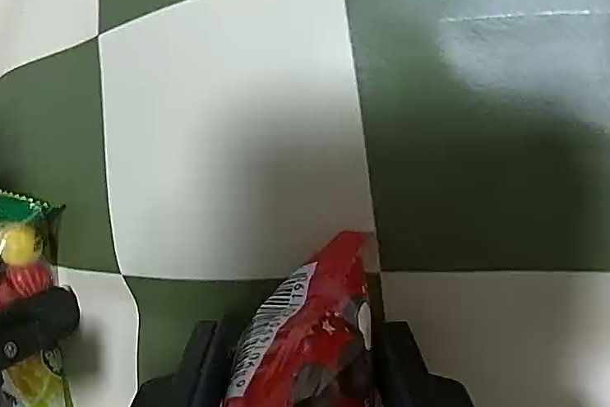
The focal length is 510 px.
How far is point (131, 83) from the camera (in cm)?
13.5
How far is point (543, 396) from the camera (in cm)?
9.7
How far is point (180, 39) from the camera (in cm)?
12.7
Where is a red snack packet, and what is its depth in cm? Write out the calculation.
Location: (312, 372)
Opposite edges: (230, 382), (373, 362)
Span in the image = √((373 - 230)² + (382 - 362)²) = 144 px
Physical span ≈ 2.8 cm
Depth = focal length · physical span / span in the image = 510 · 2.8 / 144 = 9.9 cm
